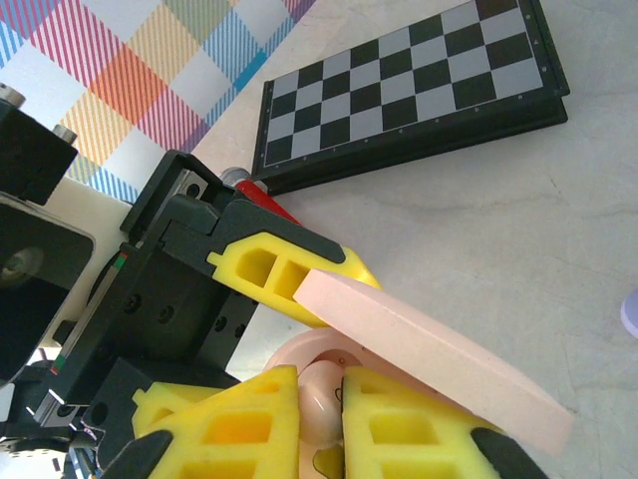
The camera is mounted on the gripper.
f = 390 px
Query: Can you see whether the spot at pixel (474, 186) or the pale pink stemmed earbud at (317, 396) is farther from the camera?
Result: spot at pixel (474, 186)
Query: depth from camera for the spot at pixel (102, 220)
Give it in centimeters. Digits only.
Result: 12
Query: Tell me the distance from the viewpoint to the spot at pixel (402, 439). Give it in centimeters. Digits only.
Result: 7
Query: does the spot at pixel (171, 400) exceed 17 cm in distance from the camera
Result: No
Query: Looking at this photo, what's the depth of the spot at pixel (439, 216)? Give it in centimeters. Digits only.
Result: 41
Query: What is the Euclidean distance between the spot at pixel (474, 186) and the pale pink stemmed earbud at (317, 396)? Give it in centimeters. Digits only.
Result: 38
